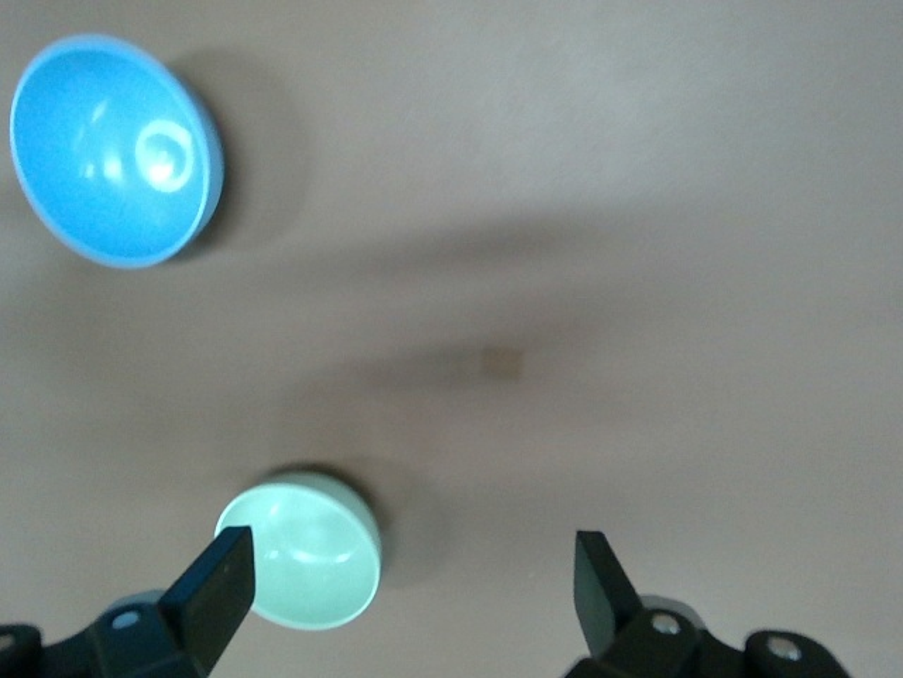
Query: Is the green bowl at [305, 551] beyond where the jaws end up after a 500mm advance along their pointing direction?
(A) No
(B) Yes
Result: (A) No
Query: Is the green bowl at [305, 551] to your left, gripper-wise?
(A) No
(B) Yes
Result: (B) Yes
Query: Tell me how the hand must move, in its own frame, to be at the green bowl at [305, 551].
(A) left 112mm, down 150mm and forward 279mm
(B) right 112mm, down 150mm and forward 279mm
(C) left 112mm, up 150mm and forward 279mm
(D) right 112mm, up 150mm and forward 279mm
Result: (A) left 112mm, down 150mm and forward 279mm
